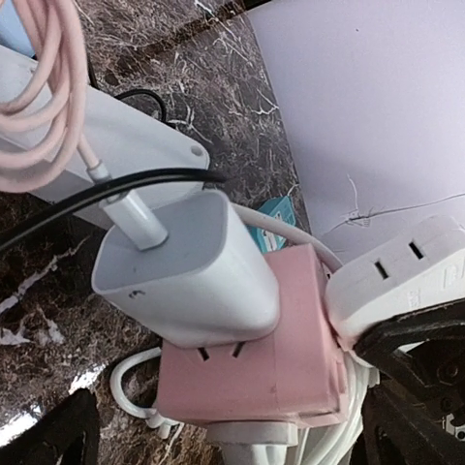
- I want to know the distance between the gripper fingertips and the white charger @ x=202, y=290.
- Around 0.045m to the white charger @ x=202, y=290.
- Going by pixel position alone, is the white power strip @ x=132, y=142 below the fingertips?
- No.
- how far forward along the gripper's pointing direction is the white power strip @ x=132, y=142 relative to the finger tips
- Around 0.082m forward.
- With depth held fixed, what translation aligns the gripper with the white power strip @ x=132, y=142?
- About 0.046m left and 0.067m up.
